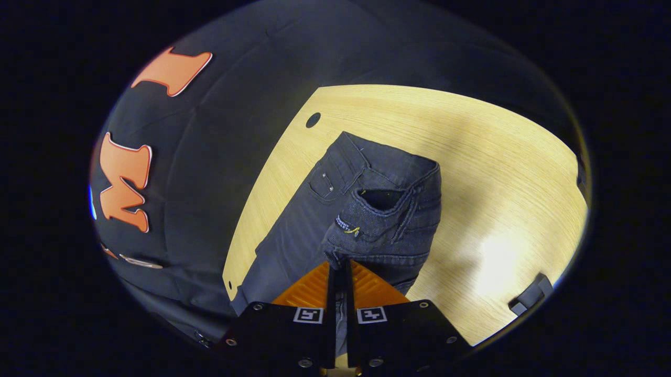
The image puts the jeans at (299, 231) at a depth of 29.2 centimeters.
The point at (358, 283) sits 9.6 centimeters from the camera.
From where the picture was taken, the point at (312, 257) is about 24.6 centimeters away.
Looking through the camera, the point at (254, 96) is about 38.3 centimeters away.
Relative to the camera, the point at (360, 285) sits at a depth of 9.3 centimeters.
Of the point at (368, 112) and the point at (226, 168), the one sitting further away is the point at (226, 168).
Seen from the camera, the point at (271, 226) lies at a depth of 39.1 centimeters.
